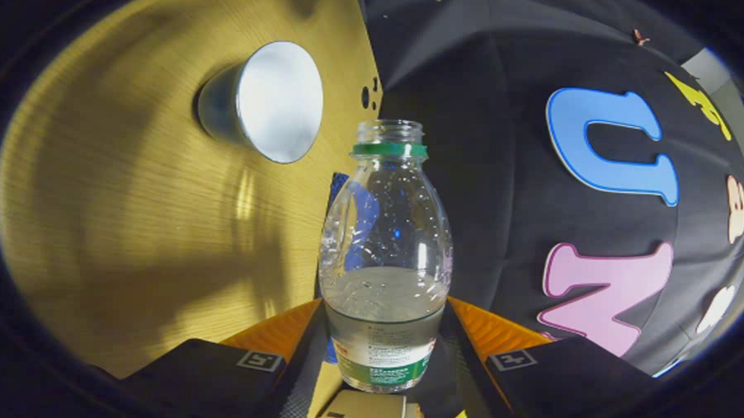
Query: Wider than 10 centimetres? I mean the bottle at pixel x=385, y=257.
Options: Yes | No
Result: No
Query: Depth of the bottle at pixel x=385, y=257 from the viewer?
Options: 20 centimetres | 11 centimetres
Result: 11 centimetres
